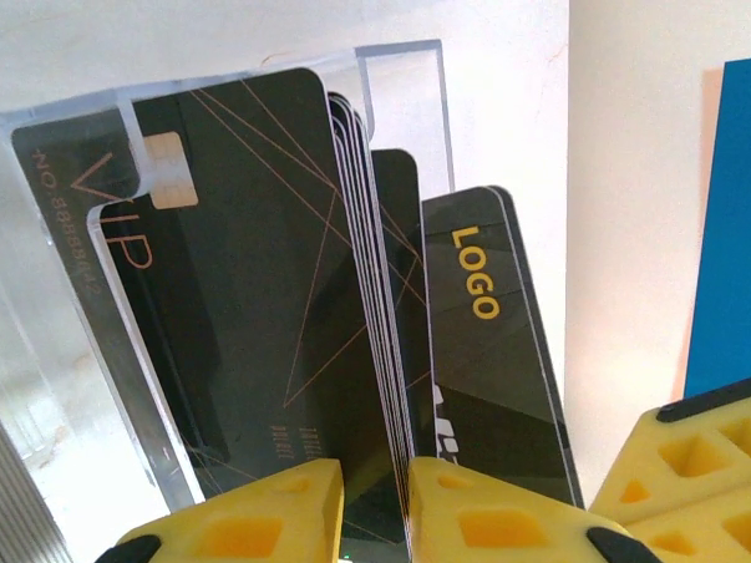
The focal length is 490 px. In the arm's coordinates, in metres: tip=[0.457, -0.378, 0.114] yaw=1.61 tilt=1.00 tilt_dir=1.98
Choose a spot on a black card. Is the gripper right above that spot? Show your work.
Black card: pixel (252, 264)
Where the gripper would land: (372, 480)
Offset right in the image ≈ -0.017 m
Offset up in the image ≈ 0.042 m
Image right, in the arm's axes = (cos(yaw), sin(yaw)) = (cos(1.61), sin(1.61)) = (-0.039, 0.999)
Image up, in the arm's axes = (-sin(yaw), cos(yaw)) = (-0.999, -0.039)
Move = offset right × image right + offset up × image up = -0.017 × (-0.039, 0.999) + 0.042 × (-0.999, -0.039) = (-0.041, -0.019) m
Target = tip + move = (0.457, -0.378) + (-0.041, -0.019) = (0.416, -0.397) m
Distance to move = √((-0.041)² + (-0.019)²) = 0.045 m
Lined up (within 0.02 m)? 0.045 ≥ 0.02, so no
